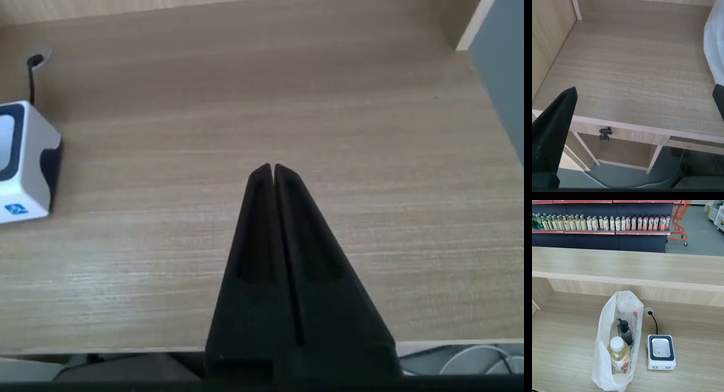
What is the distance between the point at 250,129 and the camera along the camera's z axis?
0.400 meters

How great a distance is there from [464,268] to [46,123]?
1.454 ft

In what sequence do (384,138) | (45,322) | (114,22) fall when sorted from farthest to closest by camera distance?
(114,22) → (384,138) → (45,322)

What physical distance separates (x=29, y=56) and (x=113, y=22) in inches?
4.97

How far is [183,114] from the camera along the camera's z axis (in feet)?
1.346

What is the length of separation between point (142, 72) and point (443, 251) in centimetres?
39.9

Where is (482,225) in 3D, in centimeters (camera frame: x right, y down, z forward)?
(21.0, 2.9, 35.1)

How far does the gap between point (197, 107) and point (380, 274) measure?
0.880ft

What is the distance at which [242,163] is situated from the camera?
1.238 ft

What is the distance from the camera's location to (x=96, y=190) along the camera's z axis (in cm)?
36.3

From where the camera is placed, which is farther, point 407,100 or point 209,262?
point 407,100

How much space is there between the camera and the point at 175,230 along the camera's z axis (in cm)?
34.2

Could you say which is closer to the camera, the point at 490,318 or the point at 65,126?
the point at 490,318

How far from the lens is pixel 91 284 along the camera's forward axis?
0.318 meters

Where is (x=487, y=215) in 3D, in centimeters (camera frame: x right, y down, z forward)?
(21.8, 1.9, 35.6)

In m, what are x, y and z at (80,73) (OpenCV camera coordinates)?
(-0.239, -0.162, 0.451)

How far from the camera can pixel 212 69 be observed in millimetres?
445

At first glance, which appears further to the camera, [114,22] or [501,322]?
[114,22]

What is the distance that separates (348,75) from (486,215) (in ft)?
0.710

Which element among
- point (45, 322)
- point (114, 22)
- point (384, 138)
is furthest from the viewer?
point (114, 22)

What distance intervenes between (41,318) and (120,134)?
206 millimetres

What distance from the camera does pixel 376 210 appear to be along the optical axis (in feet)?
1.166

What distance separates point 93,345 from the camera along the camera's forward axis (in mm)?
295
